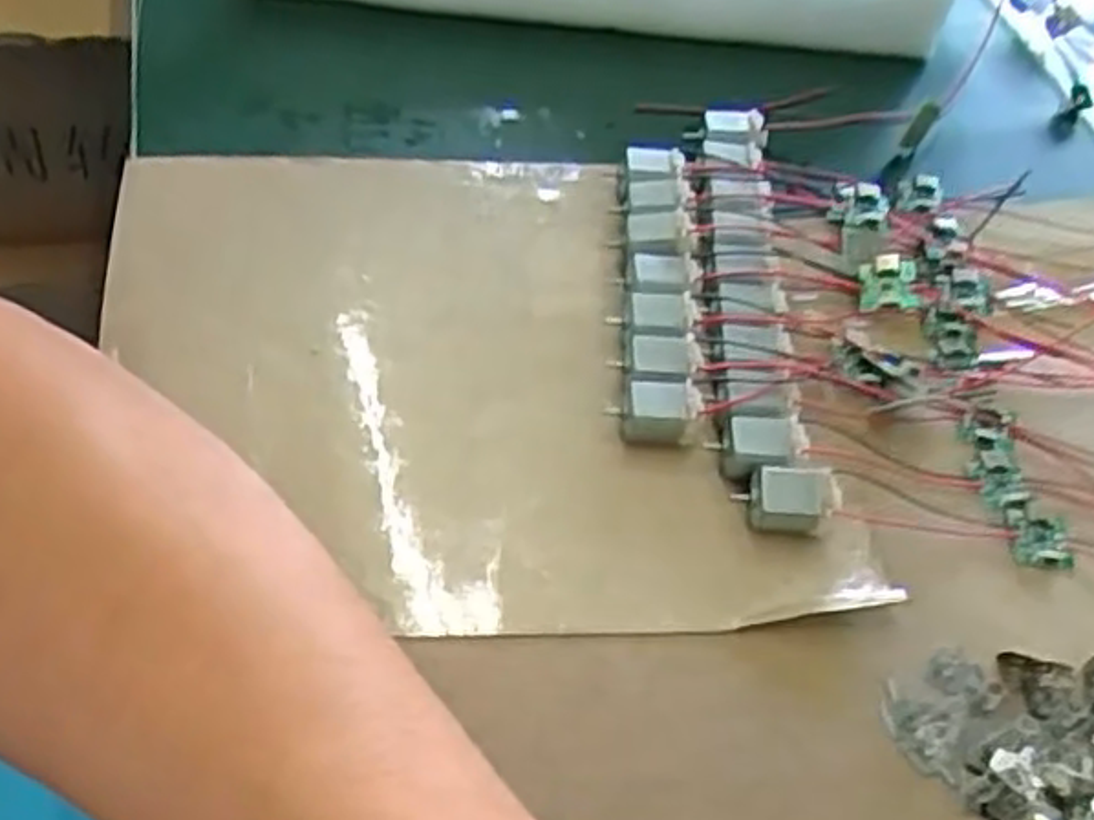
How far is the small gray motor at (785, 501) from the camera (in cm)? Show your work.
Endpoints: (744, 500), (837, 500)
Physical size ≈ 2.8 cm
Size in pixels = 837 - 744 = 93 px
Focal length ≈ 1110 px
Depth = focal length * physical size / size in pixels = 1110 * 2.8 / 93 = 33.4 cm
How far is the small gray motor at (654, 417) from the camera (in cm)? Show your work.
Endpoints: (618, 411), (699, 410)
Physical size ≈ 2.6 cm
Size in pixels = sqrt((699 - 618)^2 + (411 - 410)^2) = 81 px
Depth = focal length * physical size / size in pixels = 1110 * 2.6 / 81 = 35.6 cm
